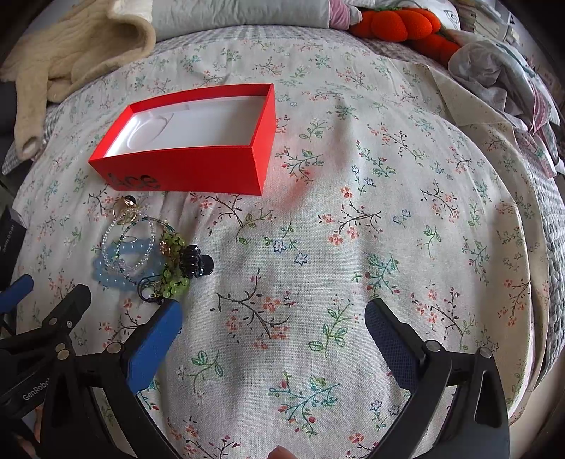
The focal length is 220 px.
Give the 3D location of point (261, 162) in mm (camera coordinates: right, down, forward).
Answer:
(-12, -61, 166)

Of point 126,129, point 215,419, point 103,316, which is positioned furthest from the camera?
point 126,129

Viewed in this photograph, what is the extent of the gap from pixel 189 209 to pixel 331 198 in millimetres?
123

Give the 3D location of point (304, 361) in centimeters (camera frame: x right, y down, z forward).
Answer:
(1.8, 7.9, 12.5)

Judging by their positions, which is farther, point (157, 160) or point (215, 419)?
point (157, 160)

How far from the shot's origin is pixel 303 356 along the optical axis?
0.416 feet

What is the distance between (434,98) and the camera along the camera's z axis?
28.2cm

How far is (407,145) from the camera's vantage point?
0.703 ft

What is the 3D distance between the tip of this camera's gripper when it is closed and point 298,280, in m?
0.029

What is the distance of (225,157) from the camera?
0.142 metres

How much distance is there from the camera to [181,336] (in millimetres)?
130

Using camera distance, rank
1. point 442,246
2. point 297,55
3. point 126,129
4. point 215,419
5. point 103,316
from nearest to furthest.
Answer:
point 215,419 → point 103,316 → point 442,246 → point 126,129 → point 297,55

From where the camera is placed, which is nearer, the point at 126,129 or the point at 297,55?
the point at 126,129

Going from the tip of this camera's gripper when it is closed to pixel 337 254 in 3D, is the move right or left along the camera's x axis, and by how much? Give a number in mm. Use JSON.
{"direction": "right", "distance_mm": 46}

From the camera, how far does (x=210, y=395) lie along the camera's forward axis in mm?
112

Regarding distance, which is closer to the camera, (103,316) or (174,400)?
(174,400)

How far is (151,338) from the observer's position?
2.81 inches

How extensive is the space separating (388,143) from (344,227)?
0.138 metres

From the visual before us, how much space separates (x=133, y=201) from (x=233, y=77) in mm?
278

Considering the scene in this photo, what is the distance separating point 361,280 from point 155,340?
0.145 meters

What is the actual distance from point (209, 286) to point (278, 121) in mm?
192

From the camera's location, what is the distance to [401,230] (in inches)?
6.71

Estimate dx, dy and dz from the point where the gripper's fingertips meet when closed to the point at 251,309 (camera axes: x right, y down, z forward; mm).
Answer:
(-18, 11, 13)

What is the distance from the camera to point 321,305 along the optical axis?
144 mm

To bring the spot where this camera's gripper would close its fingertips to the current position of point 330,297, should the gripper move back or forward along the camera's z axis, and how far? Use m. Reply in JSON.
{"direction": "forward", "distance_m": 0.019}

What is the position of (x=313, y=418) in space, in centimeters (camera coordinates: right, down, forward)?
(2.6, 12.2, 11.0)

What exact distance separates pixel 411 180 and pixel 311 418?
235 mm
